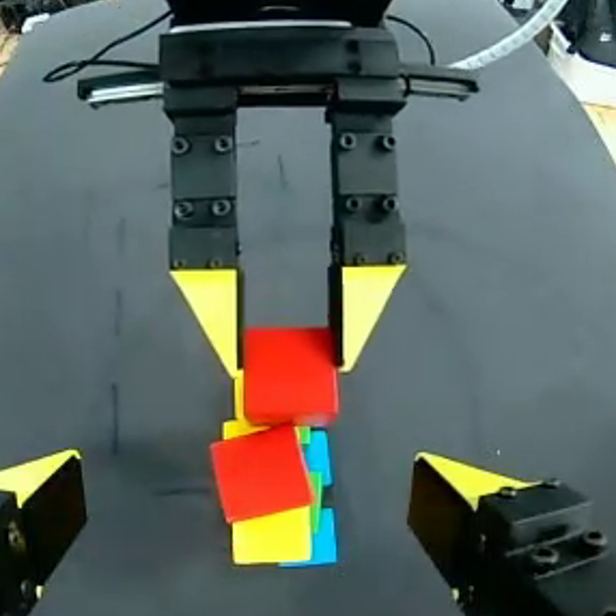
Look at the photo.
Q1. Looking at the slightly red cube at (289, 360), how wide is it? Round it. Don't use digits.
A1. three centimetres

